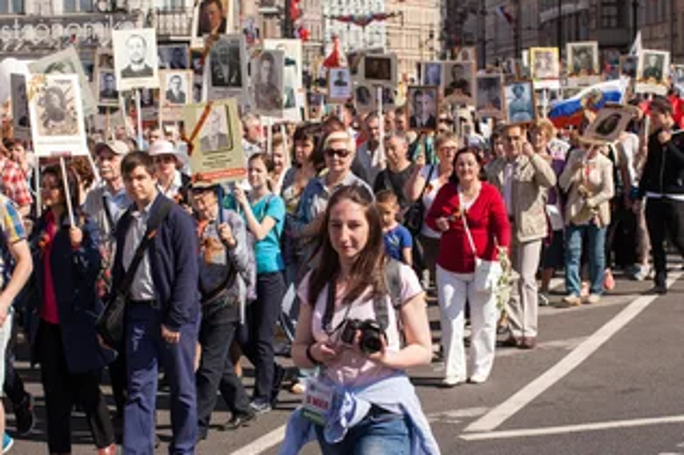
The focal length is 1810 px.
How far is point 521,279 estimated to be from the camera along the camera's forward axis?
1529 centimetres

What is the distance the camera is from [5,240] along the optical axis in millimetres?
9630

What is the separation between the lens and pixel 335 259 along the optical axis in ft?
21.9

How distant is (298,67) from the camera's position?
75.4 ft

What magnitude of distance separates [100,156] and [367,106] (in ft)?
28.0

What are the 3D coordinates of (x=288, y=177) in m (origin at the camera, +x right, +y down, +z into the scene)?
(-0.49, -0.45, 16.39)

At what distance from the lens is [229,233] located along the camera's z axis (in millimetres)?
11188

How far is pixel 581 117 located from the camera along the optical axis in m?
23.2

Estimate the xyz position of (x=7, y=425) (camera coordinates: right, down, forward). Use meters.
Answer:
(-2.22, 1.32, 11.96)

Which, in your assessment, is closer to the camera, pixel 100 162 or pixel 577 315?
pixel 100 162

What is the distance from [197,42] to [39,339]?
1013cm

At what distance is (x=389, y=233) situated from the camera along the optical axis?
12.1 m

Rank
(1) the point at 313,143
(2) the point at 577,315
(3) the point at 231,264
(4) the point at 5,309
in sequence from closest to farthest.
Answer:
(4) the point at 5,309
(3) the point at 231,264
(1) the point at 313,143
(2) the point at 577,315

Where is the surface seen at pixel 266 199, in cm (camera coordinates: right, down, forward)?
(-53, -20, 1272)

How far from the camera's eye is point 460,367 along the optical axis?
43.0 ft

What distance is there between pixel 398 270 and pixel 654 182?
12.8 metres

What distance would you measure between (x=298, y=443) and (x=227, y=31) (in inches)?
497

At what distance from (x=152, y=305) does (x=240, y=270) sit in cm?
155

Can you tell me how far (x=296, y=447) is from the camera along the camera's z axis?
662cm

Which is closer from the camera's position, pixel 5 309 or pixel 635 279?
pixel 5 309

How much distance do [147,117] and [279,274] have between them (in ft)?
40.2

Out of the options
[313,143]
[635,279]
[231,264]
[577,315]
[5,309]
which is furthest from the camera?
[635,279]

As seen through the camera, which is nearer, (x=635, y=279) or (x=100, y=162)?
(x=100, y=162)
